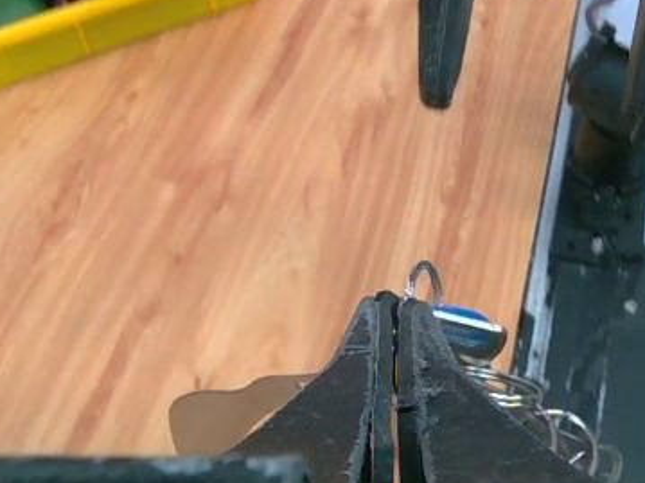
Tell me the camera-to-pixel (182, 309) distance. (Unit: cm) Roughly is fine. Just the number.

58

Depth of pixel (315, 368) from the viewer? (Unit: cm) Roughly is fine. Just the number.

55

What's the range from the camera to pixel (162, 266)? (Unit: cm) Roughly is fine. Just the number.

60

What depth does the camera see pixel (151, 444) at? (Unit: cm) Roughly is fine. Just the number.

52

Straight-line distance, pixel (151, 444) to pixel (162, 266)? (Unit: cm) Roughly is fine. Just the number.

14

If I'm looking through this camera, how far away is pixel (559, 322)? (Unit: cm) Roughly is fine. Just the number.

56

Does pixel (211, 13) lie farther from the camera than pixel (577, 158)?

yep

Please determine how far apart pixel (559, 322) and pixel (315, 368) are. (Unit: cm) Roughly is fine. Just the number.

18

